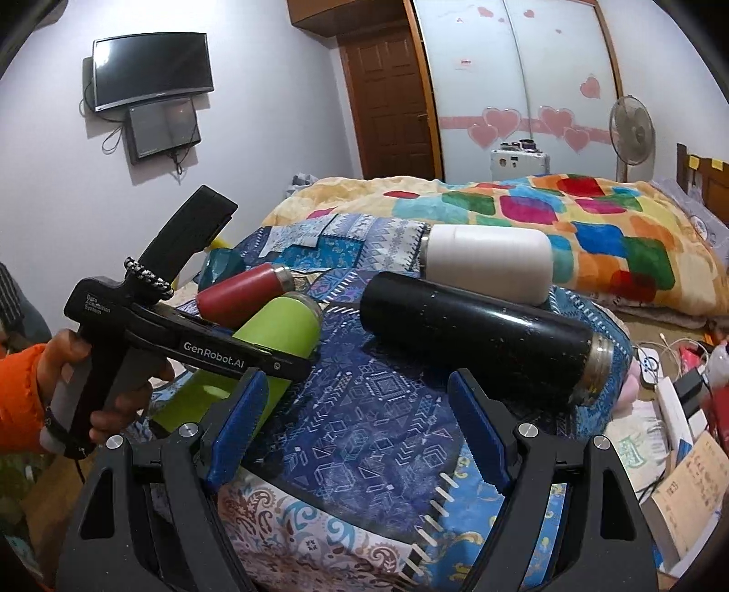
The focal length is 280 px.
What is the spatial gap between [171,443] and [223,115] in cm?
184.0

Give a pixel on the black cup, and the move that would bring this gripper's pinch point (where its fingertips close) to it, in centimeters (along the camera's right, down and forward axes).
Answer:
[478,333], offset (8.2, -1.6, 4.9)

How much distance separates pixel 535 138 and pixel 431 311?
6.847 ft

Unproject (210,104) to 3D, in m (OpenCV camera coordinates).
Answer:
(-0.849, -1.147, 1.170)

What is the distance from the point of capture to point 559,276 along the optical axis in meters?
0.478

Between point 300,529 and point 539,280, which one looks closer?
point 300,529

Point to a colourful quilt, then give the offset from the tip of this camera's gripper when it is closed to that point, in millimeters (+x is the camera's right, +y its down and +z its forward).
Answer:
[591,219], offset (634, -261, 408)

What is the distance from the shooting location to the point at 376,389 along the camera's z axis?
216mm

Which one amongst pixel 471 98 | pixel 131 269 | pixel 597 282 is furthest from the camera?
pixel 471 98

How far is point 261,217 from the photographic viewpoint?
5.669ft

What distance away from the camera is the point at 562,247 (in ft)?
1.601

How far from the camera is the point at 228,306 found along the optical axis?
308mm

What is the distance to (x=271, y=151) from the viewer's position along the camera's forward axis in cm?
171.3

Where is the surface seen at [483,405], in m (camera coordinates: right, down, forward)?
(0.044, 0.035, 0.085)

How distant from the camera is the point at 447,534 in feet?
0.359

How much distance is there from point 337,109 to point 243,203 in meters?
1.639

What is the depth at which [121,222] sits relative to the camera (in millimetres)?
904

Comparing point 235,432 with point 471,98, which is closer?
point 235,432

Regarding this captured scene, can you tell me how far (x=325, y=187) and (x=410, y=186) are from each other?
31.6 cm
